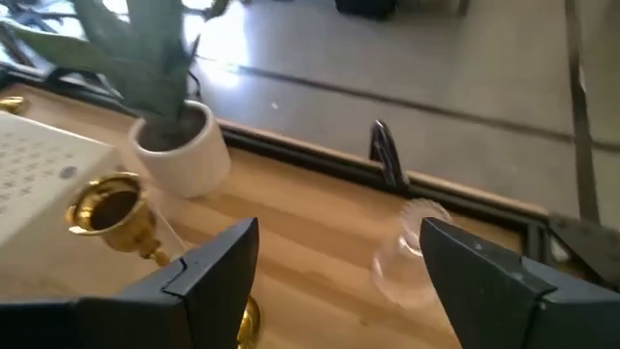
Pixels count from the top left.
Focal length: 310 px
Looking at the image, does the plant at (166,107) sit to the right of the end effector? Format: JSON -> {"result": false}
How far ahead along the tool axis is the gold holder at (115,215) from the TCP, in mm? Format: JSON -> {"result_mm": 29}
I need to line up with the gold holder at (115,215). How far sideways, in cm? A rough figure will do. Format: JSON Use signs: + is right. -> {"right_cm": -10}
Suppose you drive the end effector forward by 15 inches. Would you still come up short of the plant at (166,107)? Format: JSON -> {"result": false}
